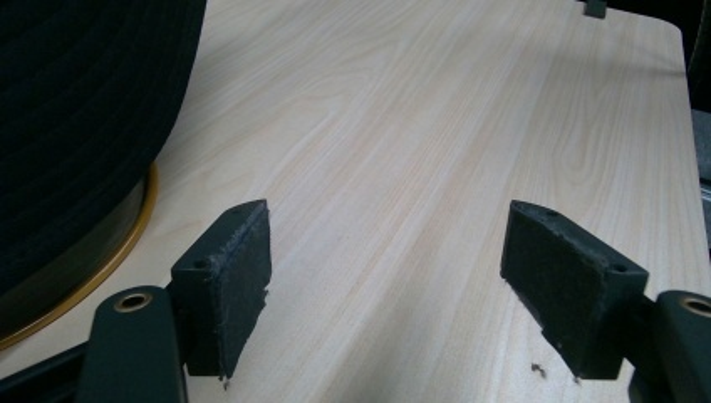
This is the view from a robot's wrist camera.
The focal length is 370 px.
Operator: Given 5 inches, is the spot at pixel 621,79 nearer the camera than that?
Options: No | Yes
Robot: No
Operator: Given 10 inches, is the spot at pixel 433,234 nearer the camera than that?
Options: Yes | No
Robot: Yes
Operator: Given 7 inches, is the spot at pixel 47,143 nearer the camera than that?
Options: No | Yes
Robot: Yes
Operator: Given 6.3 inches, is the spot at pixel 232,282 nearer the camera than that?
Options: No | Yes
Robot: Yes
Operator: Given 3 inches, is the spot at pixel 316,294 nearer the camera than that?
Options: No | Yes
Robot: No
Operator: Given 30 inches, is the spot at pixel 567,68 nearer the camera than that?
Options: No | Yes
Robot: Yes
Operator: What's the distance from my viewpoint to the spot at pixel 52,183?
Options: 4.6 inches | 2.4 inches
Robot: 4.6 inches
Operator: Checking: how far is the spot at pixel 621,79 from the spot at pixel 433,234?
Options: 9.7 inches | 1.5 inches | 5.2 inches | 2.8 inches
Robot: 9.7 inches
